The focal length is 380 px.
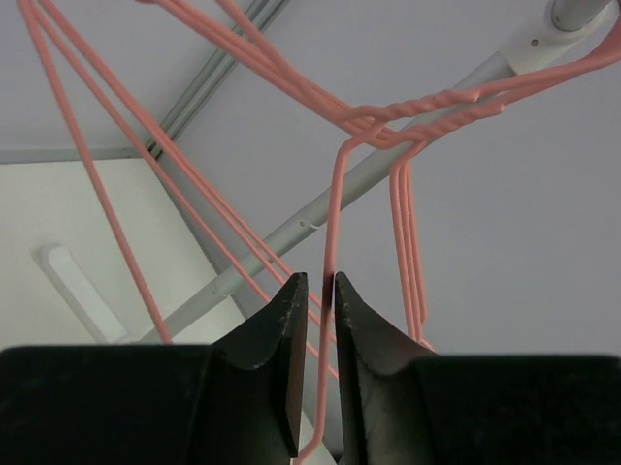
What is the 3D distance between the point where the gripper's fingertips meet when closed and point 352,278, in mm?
512

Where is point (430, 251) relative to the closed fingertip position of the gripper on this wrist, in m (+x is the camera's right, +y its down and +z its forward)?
(0.177, 0.009, 0.437)

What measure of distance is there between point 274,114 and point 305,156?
9.3 cm

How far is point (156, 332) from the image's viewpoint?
17.90 inches

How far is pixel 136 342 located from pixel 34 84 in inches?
14.60

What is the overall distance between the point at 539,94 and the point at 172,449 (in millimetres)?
577

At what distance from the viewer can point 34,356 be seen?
1.33 inches

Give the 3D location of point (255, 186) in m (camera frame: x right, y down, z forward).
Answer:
(-0.111, -0.086, 0.703)

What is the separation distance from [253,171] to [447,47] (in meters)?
0.375

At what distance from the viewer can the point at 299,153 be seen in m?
0.651

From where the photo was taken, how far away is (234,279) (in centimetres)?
36.3

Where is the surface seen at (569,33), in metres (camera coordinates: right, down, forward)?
(0.123, -0.097, 0.182)

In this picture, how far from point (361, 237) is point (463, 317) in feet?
0.659

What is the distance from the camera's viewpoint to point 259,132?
677 millimetres

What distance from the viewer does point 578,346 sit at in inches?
20.46

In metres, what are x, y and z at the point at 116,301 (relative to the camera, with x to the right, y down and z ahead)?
(-0.293, 0.101, 0.556)

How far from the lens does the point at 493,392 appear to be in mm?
31

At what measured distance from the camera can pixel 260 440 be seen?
0.202ft

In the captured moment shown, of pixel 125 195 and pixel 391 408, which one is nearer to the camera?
pixel 391 408

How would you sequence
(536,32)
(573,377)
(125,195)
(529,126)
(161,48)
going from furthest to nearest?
(125,195) → (161,48) → (529,126) → (536,32) → (573,377)

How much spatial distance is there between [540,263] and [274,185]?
0.440 m

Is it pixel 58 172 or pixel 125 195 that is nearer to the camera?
pixel 58 172

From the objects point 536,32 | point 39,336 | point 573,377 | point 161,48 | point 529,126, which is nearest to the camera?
point 573,377

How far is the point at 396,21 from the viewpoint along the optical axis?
541mm

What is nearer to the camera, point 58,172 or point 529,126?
point 529,126

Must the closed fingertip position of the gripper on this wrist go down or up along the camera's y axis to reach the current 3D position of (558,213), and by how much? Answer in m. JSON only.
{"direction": "up", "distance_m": 0.045}

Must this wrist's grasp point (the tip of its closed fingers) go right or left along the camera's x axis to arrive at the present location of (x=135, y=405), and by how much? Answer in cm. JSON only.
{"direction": "left", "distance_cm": 1.6}
